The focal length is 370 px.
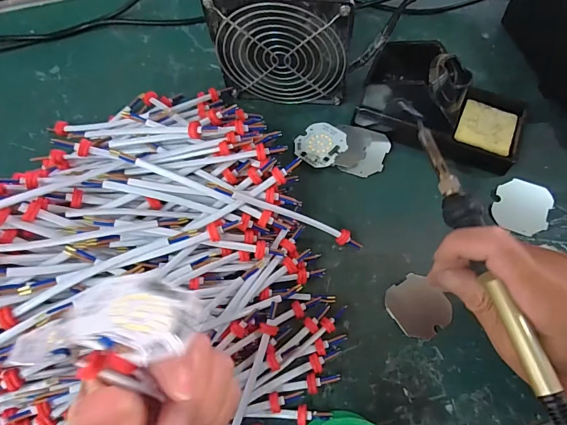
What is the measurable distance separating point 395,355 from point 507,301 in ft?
0.369

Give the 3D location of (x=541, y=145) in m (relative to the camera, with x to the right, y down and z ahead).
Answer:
(0.245, -0.064, 0.334)

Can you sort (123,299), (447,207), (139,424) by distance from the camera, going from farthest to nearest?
(447,207) > (123,299) > (139,424)

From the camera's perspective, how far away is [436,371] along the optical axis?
27.7 cm

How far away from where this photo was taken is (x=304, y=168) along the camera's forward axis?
348 mm

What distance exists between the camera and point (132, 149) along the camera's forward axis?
295 mm

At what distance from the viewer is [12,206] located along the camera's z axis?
0.786 feet

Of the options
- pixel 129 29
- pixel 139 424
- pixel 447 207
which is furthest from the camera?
pixel 129 29

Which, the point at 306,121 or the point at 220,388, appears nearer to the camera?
the point at 220,388

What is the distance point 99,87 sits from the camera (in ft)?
1.315

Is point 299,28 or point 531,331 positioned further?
point 299,28

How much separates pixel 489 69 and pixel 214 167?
30.7cm

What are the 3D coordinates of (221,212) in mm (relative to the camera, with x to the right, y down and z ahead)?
(-45, 0, 278)

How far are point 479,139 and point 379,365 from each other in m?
0.220

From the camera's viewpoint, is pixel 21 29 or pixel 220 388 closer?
pixel 220 388

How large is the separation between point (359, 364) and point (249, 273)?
11.0 cm

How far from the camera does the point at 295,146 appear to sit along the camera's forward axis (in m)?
0.356

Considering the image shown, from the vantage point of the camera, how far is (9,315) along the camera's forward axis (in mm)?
239

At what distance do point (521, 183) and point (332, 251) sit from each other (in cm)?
18.1

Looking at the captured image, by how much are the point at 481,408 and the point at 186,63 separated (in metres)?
0.423

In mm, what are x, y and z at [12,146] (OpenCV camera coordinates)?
(-267, -66, 382)

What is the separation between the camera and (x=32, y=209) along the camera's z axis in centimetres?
24.5

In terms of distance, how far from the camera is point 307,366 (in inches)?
10.98
